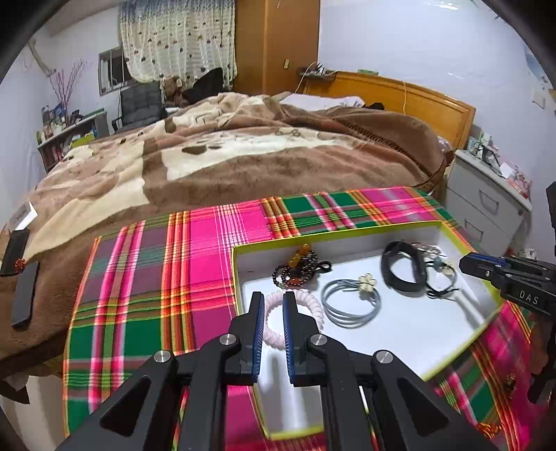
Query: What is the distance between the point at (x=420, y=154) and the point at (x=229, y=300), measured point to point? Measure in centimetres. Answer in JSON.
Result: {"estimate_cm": 83.5}
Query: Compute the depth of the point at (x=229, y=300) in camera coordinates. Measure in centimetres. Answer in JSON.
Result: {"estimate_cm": 18.0}
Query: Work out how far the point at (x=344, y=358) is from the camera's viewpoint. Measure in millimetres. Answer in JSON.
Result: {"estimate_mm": 66}
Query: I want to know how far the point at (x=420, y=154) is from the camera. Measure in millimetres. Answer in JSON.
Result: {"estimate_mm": 625}
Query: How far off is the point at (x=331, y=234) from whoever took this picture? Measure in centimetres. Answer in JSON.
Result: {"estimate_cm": 20.3}
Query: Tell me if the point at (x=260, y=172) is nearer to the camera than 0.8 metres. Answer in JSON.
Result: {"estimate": true}
